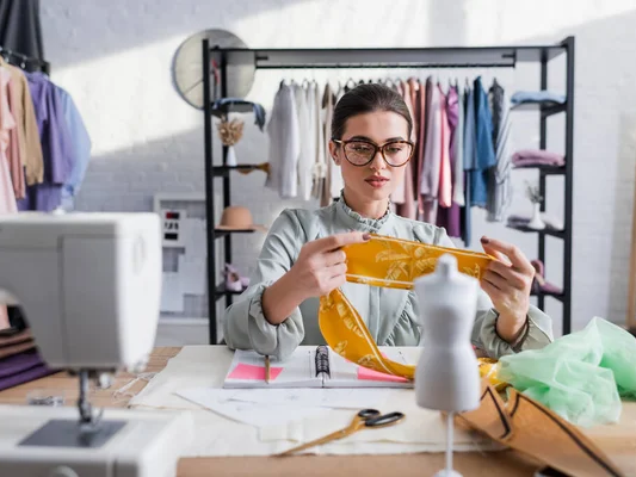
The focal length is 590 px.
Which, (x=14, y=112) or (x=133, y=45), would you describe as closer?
(x=14, y=112)

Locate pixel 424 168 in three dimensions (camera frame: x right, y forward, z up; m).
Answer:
(0.66, 3.71, 0.44)

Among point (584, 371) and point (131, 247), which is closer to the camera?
point (131, 247)

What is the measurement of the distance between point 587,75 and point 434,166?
1650 millimetres

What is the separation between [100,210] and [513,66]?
10.5ft

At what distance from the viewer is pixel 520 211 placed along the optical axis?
12.8ft

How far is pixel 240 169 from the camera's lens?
3.87 metres

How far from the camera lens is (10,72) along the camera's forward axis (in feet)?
11.3

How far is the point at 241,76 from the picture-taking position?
4.43 meters

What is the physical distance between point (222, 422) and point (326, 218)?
0.90m

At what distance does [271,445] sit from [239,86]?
12.5ft

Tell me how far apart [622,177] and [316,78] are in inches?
94.9

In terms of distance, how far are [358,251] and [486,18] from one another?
11.8 ft

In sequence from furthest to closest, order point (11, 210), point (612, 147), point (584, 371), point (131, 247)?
point (612, 147), point (11, 210), point (584, 371), point (131, 247)

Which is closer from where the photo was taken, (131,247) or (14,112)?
(131,247)

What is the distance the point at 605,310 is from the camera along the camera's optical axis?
4.50m

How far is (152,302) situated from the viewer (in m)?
0.96

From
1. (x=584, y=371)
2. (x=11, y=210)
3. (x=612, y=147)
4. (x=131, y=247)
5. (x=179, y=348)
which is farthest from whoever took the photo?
(x=612, y=147)

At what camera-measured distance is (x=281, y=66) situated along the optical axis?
396 centimetres

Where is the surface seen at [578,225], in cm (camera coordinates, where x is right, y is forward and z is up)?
(196, 446, 9)

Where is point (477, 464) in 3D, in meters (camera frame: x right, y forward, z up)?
(0.25, 0.92, -0.35)

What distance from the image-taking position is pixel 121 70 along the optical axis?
4.53 metres

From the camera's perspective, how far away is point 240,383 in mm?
1253
